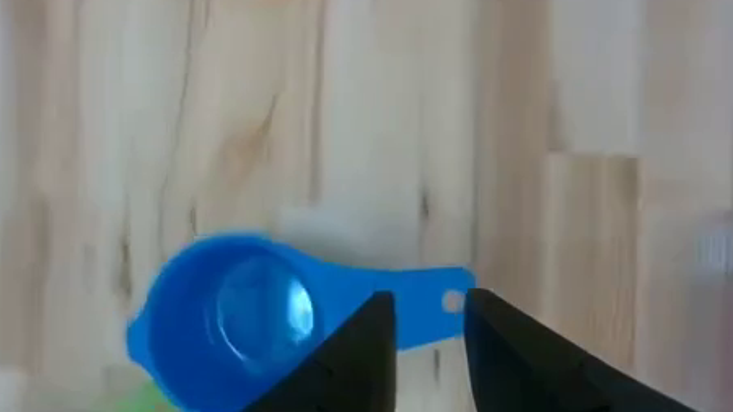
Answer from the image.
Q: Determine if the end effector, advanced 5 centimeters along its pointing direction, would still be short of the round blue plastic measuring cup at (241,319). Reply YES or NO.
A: YES
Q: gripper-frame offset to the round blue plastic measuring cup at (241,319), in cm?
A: 7.7 left, 7.5 down, 12.6 forward
